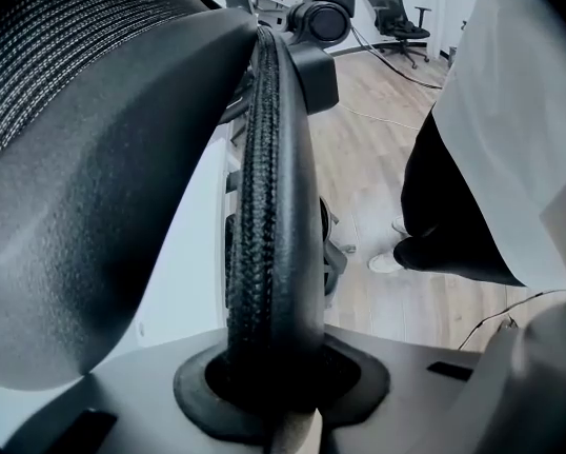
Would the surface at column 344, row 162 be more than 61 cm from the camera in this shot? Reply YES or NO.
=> YES
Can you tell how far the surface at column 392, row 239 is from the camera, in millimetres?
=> 857 mm
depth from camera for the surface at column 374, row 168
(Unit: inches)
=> 39.9 in
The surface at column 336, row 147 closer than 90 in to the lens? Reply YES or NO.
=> YES
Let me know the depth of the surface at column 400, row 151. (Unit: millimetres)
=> 970 mm
